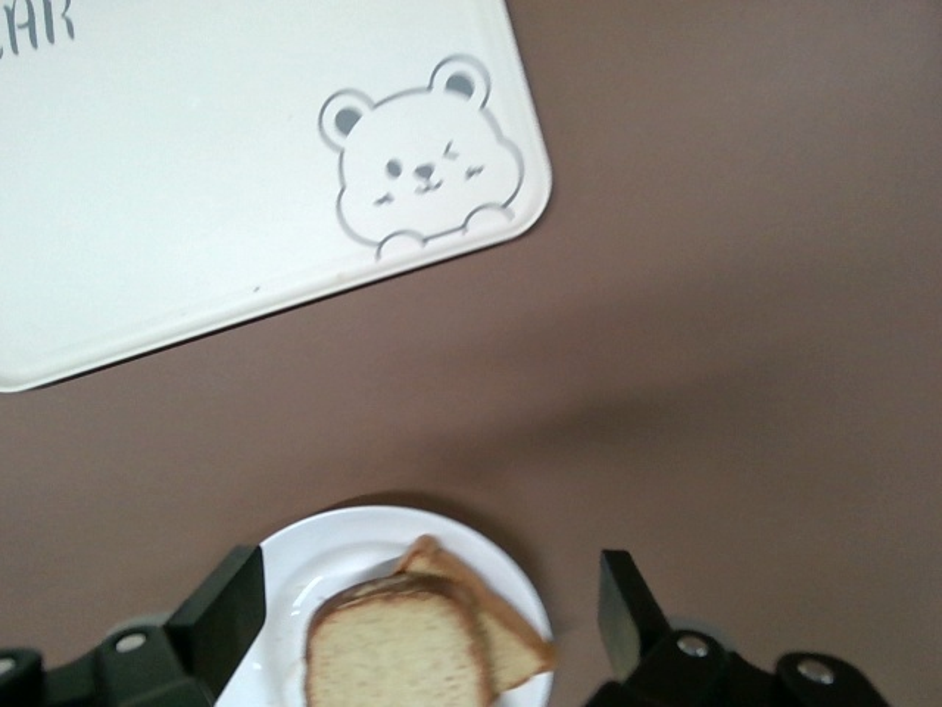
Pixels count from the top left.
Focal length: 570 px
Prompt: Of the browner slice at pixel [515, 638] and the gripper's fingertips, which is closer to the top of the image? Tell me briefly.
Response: The gripper's fingertips are nearer the top of the image than the browner slice at pixel [515, 638].

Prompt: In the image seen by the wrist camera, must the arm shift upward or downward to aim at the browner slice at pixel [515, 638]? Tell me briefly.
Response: That's a move down.

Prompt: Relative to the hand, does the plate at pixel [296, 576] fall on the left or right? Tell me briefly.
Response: That's left.

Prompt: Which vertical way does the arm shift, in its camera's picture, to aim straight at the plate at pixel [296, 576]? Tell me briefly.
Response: Down, in the camera frame.

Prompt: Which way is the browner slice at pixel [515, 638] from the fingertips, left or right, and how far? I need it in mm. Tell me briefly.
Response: Something like 38 mm right.

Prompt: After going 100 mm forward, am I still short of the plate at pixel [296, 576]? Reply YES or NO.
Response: YES

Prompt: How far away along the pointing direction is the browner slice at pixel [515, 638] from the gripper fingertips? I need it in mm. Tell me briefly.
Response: About 170 mm, forward only.

